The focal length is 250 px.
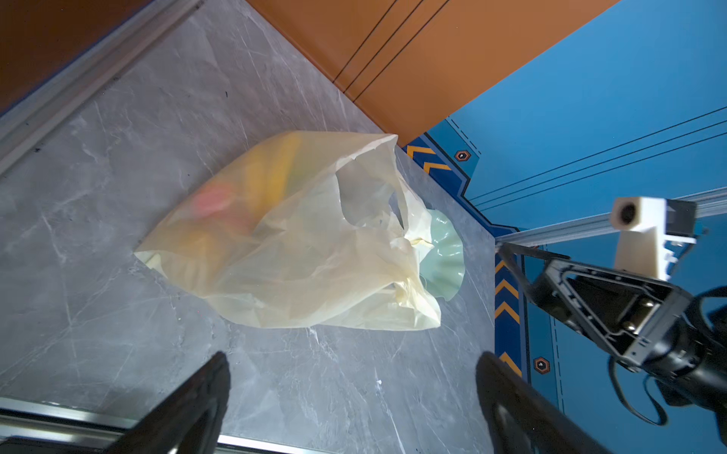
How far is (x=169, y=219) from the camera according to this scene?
0.361 meters

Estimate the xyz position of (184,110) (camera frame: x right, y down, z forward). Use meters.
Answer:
(-0.291, -0.180, 0.438)

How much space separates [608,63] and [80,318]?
0.952 metres

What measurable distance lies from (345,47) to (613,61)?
55.1 centimetres

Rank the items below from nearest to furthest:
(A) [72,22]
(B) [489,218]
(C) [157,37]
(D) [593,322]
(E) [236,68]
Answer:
(D) [593,322]
(A) [72,22]
(C) [157,37]
(E) [236,68]
(B) [489,218]

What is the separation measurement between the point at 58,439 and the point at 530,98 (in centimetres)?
94.5

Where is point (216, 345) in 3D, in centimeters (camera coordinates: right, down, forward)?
(-21.0, 17.5, 38.7)

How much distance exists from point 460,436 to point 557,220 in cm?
71.6

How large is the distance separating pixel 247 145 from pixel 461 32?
488mm

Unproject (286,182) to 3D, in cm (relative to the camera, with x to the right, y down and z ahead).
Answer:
(-11.6, -6.3, 43.1)

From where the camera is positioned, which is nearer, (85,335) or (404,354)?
(85,335)

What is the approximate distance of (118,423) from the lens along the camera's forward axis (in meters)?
0.312

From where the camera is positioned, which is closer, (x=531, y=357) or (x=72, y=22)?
(x=72, y=22)

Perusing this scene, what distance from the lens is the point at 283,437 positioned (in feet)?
1.352

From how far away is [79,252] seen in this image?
0.325 metres

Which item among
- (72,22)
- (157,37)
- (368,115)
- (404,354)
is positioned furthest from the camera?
(368,115)

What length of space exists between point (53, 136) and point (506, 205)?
42.79 inches

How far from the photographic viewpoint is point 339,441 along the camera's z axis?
463 mm

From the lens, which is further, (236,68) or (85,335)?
(236,68)

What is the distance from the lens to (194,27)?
483mm

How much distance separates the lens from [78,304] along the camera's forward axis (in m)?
0.314

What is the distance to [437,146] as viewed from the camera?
0.776 meters

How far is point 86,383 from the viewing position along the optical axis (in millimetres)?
303
